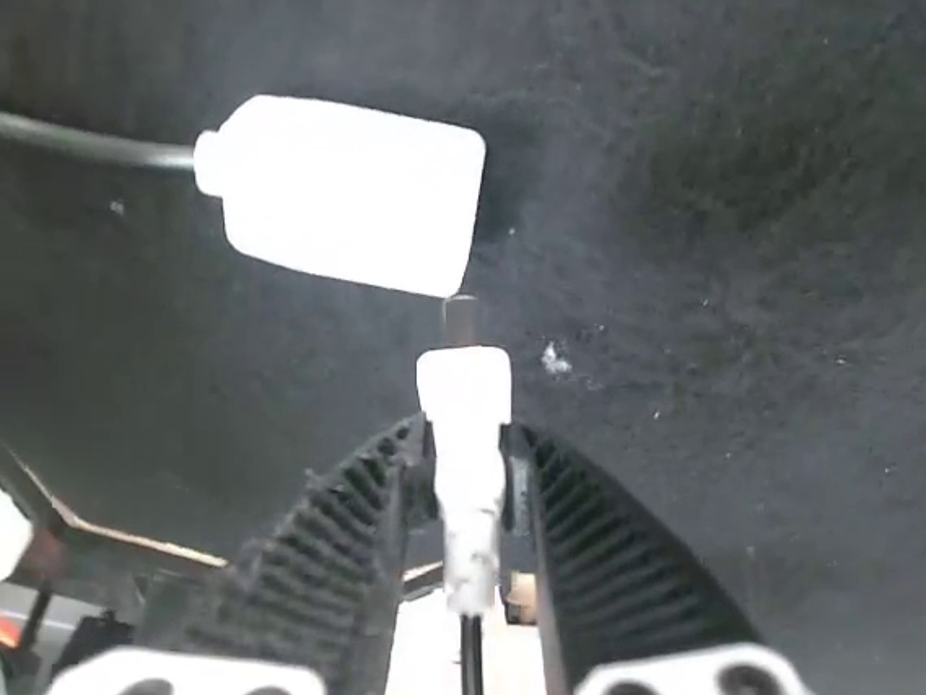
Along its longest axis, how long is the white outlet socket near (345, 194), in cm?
~5.6 centimetres

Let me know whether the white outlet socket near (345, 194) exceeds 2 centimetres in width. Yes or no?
yes

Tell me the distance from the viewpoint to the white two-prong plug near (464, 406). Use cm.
~12.9 centimetres

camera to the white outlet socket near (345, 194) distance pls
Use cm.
~13.9 centimetres

